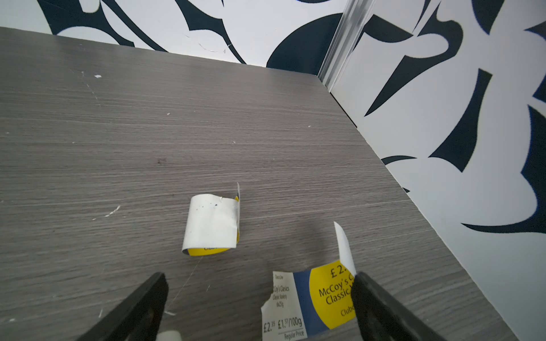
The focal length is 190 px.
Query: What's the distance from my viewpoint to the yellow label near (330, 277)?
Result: 14.9 centimeters.
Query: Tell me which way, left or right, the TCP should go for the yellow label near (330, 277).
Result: Right.
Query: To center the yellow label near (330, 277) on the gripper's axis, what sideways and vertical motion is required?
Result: 5.2 centimeters right, then 4.8 centimeters down.
